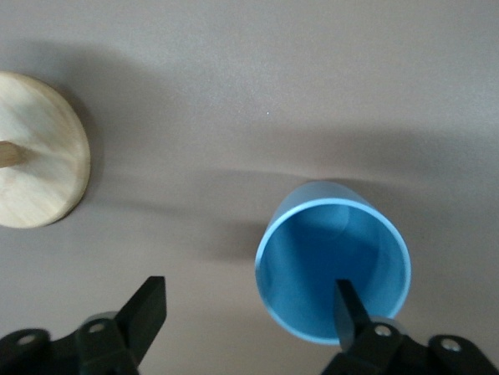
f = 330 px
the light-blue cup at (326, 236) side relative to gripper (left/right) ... Right.
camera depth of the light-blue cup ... 11 inches.
